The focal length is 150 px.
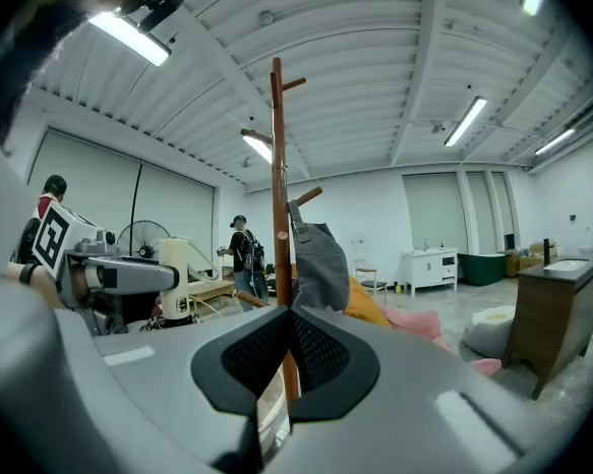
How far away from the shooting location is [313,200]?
361.5 cm

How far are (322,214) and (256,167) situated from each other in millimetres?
1896

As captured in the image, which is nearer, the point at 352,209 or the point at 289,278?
the point at 289,278

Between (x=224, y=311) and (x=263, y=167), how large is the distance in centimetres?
309.9

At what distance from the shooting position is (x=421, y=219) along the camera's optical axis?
2.790m

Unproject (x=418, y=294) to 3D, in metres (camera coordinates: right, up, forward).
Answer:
(2.288, -1.094, 2.371)

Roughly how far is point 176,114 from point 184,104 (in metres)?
0.259

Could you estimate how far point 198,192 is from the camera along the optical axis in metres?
3.003

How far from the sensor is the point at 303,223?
0.963 ft

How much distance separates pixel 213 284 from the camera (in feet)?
8.044

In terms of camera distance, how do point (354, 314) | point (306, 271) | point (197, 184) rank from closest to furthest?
point (306, 271)
point (354, 314)
point (197, 184)

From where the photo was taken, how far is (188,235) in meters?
2.788

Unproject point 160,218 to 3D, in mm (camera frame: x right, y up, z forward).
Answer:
(-2472, 322, 2210)

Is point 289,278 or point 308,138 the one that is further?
point 308,138

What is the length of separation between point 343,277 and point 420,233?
3593 mm

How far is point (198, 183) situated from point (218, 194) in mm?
525

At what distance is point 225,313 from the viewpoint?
220.6 centimetres

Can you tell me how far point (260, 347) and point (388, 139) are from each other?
3.415 metres

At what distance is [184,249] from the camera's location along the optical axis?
0.158 metres

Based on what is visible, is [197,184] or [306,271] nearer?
[306,271]

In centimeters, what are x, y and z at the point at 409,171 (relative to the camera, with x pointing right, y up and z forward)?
(258.9, 147.2, 288.6)

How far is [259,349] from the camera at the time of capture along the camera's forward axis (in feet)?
0.254

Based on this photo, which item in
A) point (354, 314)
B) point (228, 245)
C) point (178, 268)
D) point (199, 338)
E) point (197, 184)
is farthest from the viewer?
point (228, 245)
